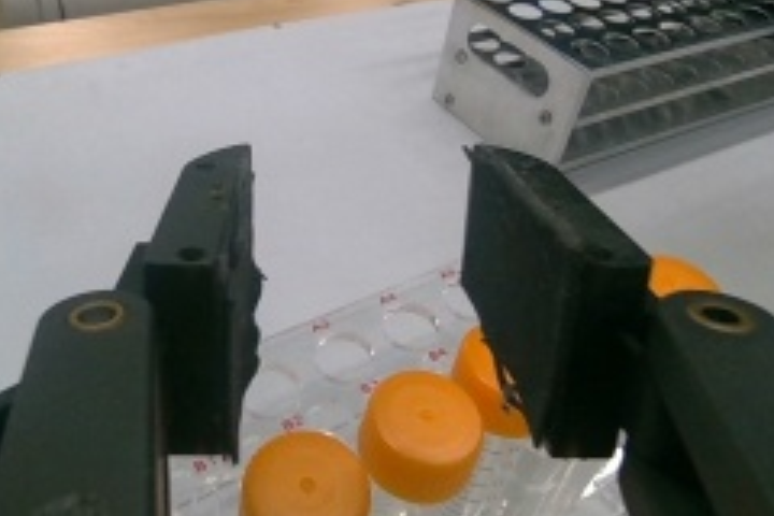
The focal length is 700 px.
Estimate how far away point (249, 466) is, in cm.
11.4
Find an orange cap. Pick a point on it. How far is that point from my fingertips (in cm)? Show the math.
Where the fingertips would meet: at (351, 205), depth ~ 11.2 cm
Orange cap: at (307, 485), depth ~ 11.1 cm
Ahead = object depth - fingertip depth = 11.1 - 11.2 = -0.1 cm
Right of the fingertips ~ -0.7 cm
Down from the fingertips ~ 4.4 cm
Distance = sqrt(ahead**2 + right**2 + down**2) = sqrt((-0.1)**2 + (-0.7)**2 + 4.4**2) = 4.5 cm
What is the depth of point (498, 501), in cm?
16.2
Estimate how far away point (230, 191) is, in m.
0.096
